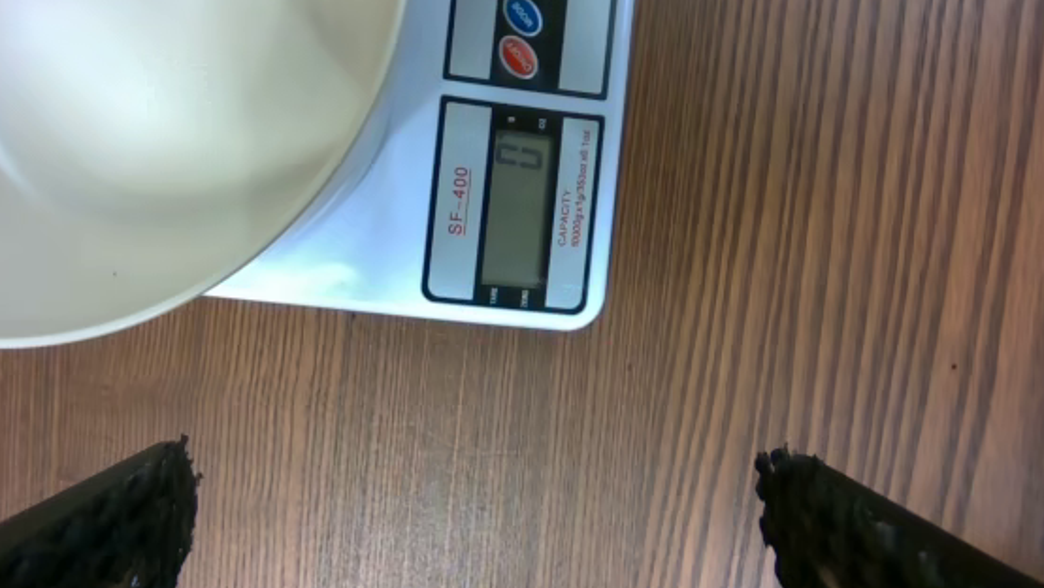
> would the display located at (515,236) be more than 2 in across
Answer yes or no.
No.
> what is distance of the display located at (515,236) to the camera
Roughly 8.0 in.
> Depth to the scale located at (464,234), please.
8.0 in or so.
> In the real world, how long is the display located at (515,236)?
Roughly 2.0 in at its longest.
